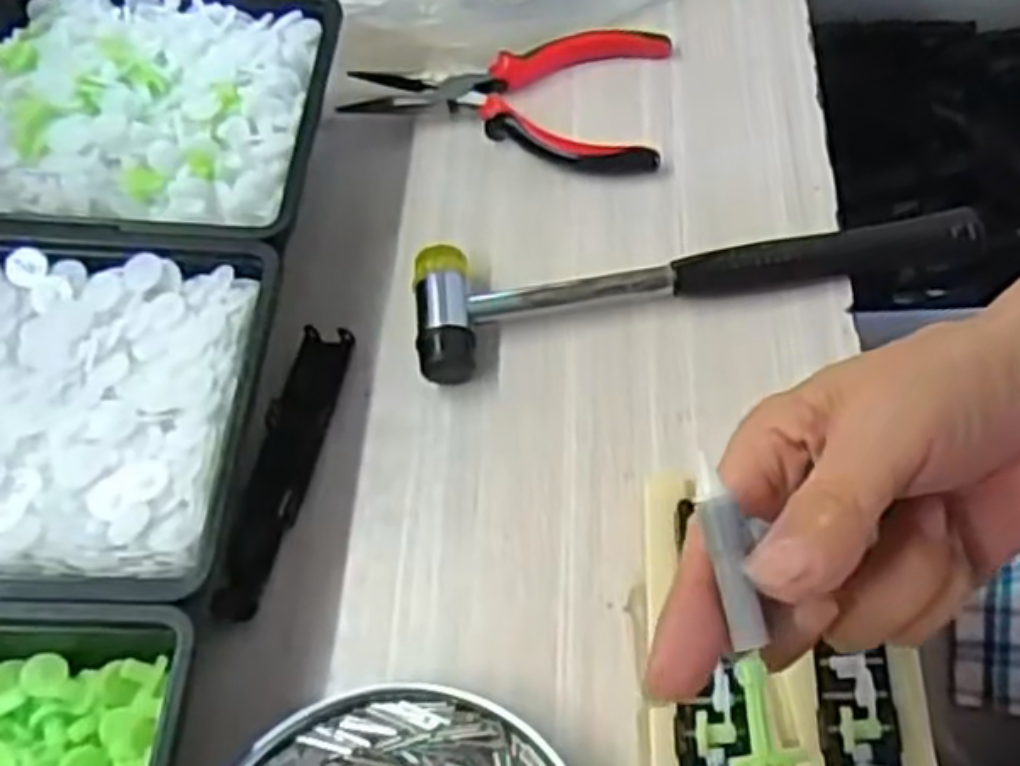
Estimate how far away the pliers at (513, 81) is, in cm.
50.7
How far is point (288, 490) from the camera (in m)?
0.415
